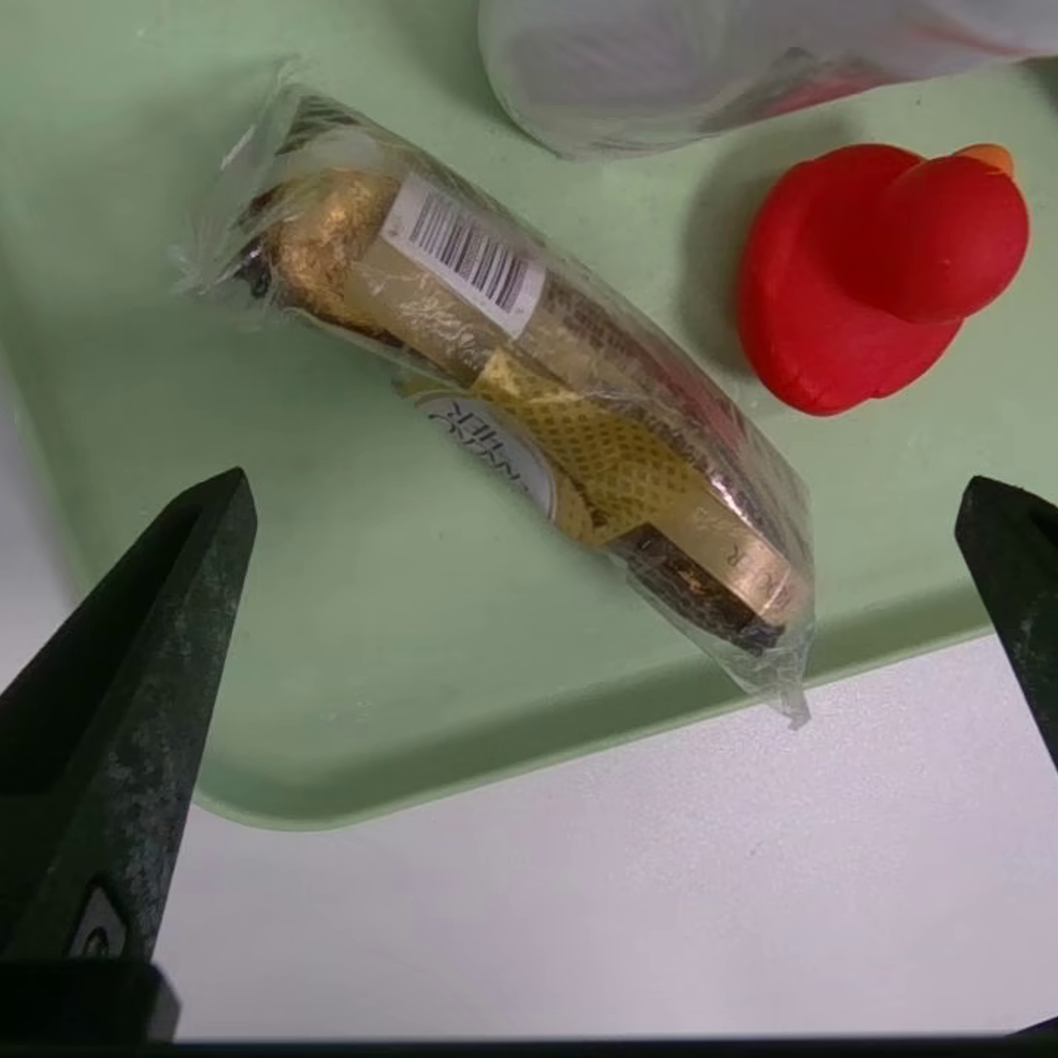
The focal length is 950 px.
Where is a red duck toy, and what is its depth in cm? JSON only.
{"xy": [888, 240], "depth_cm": 15.6}
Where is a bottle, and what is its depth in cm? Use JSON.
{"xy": [626, 75], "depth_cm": 11.9}
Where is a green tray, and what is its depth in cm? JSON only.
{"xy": [456, 656], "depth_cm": 19.5}
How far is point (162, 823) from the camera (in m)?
0.091
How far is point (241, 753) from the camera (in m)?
0.190
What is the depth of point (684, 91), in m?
0.112
